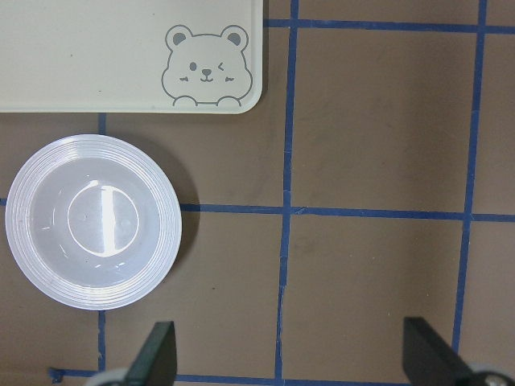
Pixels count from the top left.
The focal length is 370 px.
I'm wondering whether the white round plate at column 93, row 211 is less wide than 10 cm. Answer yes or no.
no

